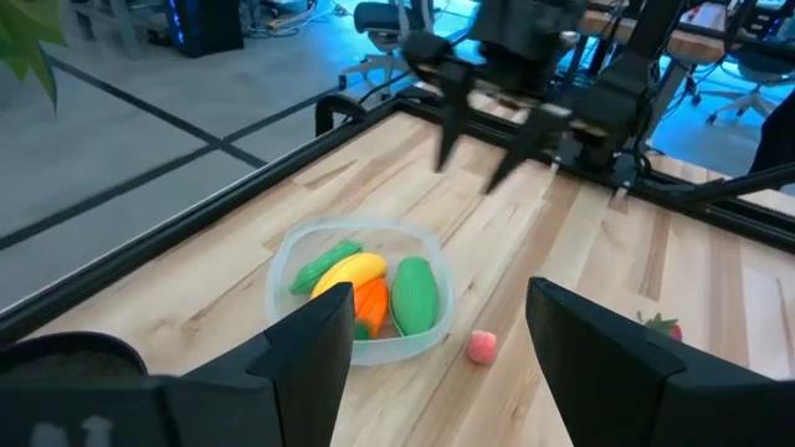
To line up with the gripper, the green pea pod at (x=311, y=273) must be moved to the right in this image.
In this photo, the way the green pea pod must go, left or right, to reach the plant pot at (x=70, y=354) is left.
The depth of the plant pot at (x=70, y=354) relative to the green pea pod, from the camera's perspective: closer.
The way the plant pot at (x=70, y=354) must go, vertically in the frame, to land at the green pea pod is up.
